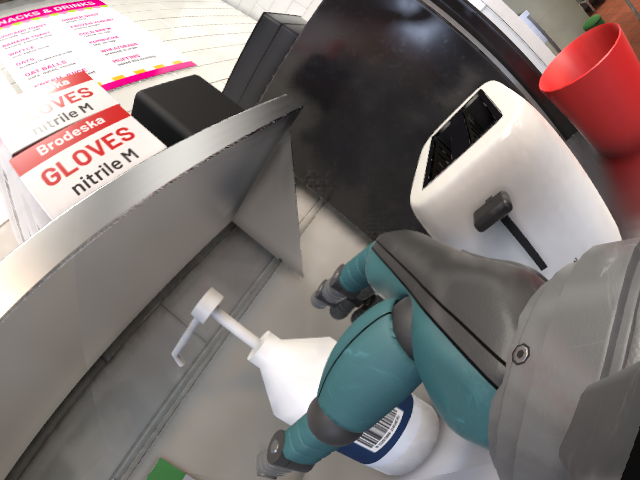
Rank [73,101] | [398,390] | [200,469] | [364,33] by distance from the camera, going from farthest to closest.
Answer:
[364,33]
[200,469]
[73,101]
[398,390]

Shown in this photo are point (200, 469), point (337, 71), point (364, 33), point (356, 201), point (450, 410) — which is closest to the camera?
point (450, 410)

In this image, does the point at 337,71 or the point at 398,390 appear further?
the point at 337,71

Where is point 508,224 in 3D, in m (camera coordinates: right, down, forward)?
(0.151, -0.012, 0.219)

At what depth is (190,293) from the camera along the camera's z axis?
50.0cm

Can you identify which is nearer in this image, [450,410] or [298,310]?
[450,410]

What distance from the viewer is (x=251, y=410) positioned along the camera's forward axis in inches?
17.26

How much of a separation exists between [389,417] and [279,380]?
0.112 meters

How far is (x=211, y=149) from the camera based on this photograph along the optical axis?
286 mm

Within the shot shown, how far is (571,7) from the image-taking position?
67.97 inches

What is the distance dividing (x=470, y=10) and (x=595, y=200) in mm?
458

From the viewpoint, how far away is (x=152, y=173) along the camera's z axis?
0.762 ft

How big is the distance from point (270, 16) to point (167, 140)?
436 mm

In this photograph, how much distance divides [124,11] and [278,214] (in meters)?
1.205

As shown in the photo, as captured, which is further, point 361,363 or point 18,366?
point 18,366

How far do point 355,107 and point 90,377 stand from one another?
694mm

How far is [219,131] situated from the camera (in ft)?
1.010

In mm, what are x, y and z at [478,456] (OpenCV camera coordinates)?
(148, 202, 216)

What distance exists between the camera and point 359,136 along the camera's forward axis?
26.16 inches

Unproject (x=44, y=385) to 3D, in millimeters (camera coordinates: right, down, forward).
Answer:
(-284, 150, 207)

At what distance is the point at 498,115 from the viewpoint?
221mm

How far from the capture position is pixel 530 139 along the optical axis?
189mm

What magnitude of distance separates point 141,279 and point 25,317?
0.662ft
